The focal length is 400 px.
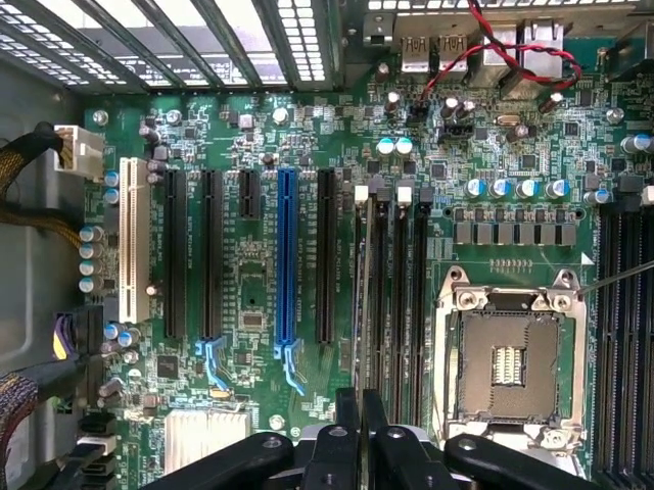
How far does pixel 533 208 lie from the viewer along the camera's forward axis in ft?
0.680

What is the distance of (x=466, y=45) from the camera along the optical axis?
7.55 inches

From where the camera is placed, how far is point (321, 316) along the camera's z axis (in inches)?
8.20

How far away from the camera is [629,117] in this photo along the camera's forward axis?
7.99 inches

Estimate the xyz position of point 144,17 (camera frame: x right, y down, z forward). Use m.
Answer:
(-0.067, -0.086, 0.147)

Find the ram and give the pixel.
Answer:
(364, 295)

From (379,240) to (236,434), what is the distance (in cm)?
12.8

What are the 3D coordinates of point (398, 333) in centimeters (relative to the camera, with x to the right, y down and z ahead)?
(3.8, 4.4, 21.1)

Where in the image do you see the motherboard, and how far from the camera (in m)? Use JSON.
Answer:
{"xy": [249, 337], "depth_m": 0.220}

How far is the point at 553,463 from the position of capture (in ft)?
0.652

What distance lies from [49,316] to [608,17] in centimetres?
30.3

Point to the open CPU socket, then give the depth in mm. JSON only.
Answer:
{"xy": [507, 361], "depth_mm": 209}

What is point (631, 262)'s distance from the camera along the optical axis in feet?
0.656

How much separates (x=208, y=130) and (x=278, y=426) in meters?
0.166

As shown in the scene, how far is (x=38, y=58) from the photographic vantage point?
17.8cm

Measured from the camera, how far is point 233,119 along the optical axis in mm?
216

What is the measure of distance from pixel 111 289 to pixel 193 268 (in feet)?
0.159
